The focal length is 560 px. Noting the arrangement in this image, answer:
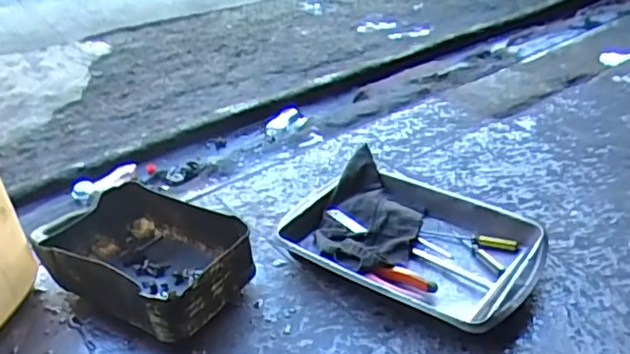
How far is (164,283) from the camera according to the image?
0.806 m

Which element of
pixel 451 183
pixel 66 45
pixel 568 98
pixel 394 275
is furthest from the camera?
pixel 66 45

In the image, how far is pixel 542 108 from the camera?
117.1 centimetres

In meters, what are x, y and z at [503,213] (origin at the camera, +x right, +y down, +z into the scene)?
(0.288, 0.056, 0.858)

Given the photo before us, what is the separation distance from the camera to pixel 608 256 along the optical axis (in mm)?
791

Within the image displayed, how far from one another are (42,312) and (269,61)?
1073 mm

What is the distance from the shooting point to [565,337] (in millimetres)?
681

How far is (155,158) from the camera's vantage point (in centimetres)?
123.7

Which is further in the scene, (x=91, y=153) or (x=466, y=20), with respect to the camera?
(x=466, y=20)

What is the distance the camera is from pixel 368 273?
75.2cm

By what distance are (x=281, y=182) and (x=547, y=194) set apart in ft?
1.503

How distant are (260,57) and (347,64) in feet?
1.027

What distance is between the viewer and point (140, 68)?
1806 millimetres

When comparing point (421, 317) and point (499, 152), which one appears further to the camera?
point (499, 152)

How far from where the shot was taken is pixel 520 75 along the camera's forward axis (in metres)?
1.345

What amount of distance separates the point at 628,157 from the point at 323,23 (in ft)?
3.968

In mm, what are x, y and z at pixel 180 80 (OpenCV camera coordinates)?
(-396, -284, 1661)

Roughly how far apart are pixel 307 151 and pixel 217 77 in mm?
571

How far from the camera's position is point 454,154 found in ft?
3.411

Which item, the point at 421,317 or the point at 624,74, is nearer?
the point at 421,317

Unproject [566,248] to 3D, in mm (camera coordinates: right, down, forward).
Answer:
(365, 103, 812)

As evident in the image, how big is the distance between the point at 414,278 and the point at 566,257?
0.738 ft

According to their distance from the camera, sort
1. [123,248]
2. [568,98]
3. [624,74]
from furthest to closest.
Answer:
[624,74], [568,98], [123,248]
